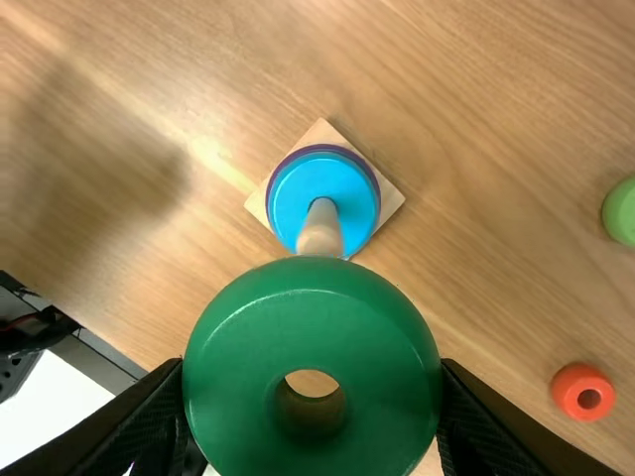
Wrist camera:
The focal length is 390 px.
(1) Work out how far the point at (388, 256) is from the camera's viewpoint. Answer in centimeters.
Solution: 30.0 cm
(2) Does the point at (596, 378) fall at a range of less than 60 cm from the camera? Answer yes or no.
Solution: Yes
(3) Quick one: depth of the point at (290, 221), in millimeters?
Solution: 234 mm
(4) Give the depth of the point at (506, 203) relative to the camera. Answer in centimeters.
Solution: 28.8 cm
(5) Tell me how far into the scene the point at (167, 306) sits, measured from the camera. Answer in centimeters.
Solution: 31.6 cm
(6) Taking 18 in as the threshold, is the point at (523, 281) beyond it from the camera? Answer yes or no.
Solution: No
